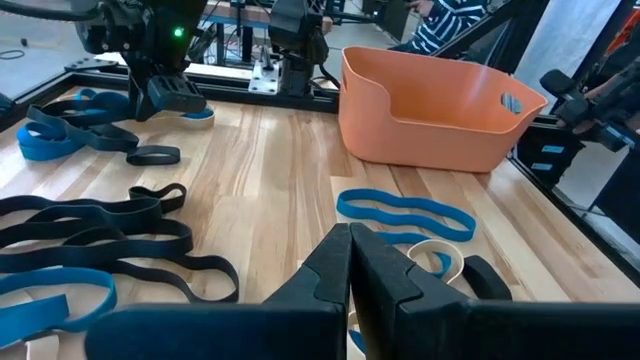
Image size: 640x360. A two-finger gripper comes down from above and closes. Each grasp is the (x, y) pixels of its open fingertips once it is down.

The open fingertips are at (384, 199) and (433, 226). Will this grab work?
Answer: No

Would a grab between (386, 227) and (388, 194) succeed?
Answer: Yes

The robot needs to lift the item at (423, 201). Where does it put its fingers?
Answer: [[374, 230], [383, 188]]

